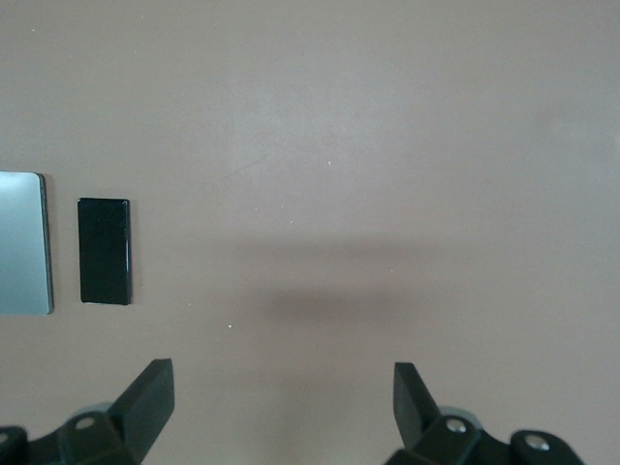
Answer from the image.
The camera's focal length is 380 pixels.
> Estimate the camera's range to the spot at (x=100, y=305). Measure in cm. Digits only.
56.8
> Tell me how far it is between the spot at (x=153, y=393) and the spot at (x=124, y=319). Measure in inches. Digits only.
19.8
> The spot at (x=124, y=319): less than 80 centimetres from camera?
Yes
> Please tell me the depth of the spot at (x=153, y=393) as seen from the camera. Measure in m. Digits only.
0.130
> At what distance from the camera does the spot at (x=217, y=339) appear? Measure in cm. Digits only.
57.3
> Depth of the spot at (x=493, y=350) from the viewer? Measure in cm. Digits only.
57.0
